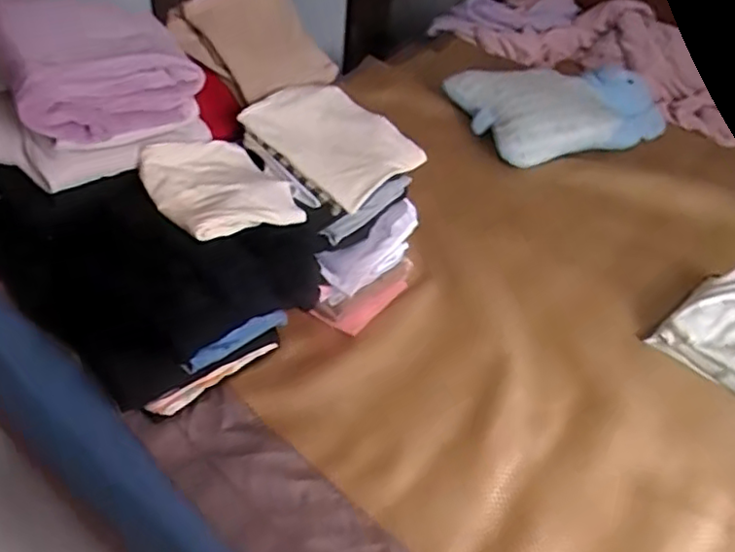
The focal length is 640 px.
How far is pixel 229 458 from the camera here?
0.84m

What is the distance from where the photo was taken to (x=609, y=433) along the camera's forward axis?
0.91 meters

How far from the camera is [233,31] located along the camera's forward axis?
1.04m

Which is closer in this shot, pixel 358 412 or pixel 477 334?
pixel 358 412

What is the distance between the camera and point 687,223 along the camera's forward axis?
4.411 ft

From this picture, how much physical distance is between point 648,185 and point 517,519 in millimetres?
915

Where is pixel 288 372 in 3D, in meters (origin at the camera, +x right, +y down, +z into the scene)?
(-0.119, 0.145, 0.960)

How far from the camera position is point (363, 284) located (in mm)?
1051

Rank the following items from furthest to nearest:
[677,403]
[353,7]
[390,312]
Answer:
[353,7] → [390,312] → [677,403]

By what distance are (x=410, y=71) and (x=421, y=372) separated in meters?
0.99

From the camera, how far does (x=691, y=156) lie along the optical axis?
156.9cm

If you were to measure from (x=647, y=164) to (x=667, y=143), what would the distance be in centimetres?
13.8

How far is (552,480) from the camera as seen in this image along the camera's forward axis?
0.85m

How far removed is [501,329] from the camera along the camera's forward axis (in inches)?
40.63

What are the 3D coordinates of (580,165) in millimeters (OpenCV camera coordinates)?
(488, -252, 1462)

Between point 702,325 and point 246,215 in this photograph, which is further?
point 702,325

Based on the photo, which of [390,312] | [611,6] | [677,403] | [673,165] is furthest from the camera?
[611,6]

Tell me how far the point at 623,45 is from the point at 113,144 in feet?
4.90

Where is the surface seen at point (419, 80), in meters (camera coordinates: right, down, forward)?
(0.133, -0.500, 1.634)

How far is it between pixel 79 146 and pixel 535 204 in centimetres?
89.5

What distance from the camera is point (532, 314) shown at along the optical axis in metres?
1.07

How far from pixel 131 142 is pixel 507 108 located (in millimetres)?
900

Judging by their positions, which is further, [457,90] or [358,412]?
[457,90]
